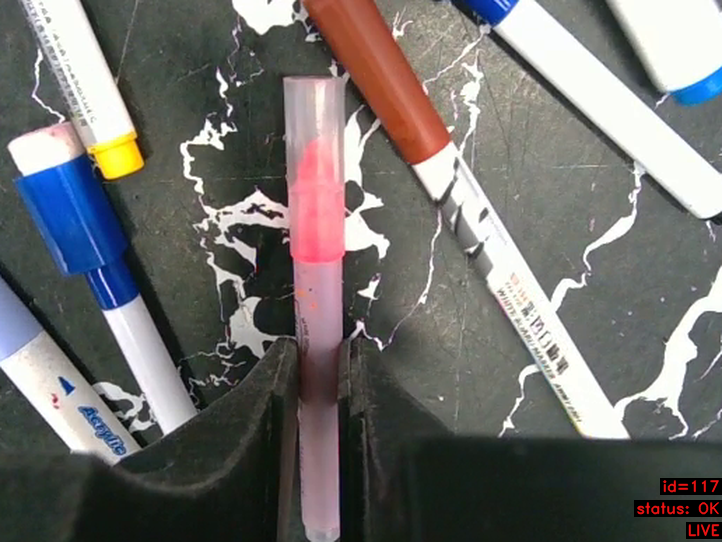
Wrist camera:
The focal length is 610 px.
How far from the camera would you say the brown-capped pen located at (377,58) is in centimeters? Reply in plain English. Its depth is about 11.8 cm.
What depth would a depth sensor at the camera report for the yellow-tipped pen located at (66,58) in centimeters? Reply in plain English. I'd estimate 11.6 cm.
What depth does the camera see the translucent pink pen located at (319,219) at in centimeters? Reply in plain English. About 12.4 cm from the camera.
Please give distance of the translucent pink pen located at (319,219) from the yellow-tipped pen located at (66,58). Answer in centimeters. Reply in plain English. approx 5.8 cm
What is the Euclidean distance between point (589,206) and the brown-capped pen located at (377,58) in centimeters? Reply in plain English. About 6.2 cm apart.
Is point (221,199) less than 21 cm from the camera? yes
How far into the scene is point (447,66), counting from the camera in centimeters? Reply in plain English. Looks like 13.0 cm.
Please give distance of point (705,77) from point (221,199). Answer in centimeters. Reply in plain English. 10.5 cm
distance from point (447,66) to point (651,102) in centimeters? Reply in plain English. ~4.7 cm
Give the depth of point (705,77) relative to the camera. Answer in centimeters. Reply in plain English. 12.4 cm, roughly.
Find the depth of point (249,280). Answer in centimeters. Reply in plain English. It's about 14.4 cm away.
